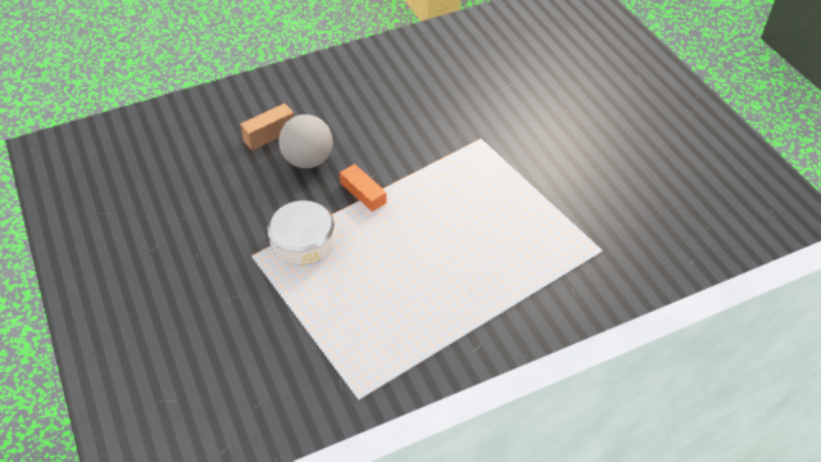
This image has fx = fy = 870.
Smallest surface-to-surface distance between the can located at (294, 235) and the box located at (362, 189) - 56 mm
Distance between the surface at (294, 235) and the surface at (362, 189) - 122 mm
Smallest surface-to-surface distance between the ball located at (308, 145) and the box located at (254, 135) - 27 mm
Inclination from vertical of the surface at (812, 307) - 0 degrees
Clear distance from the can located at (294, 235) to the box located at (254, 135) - 147 mm
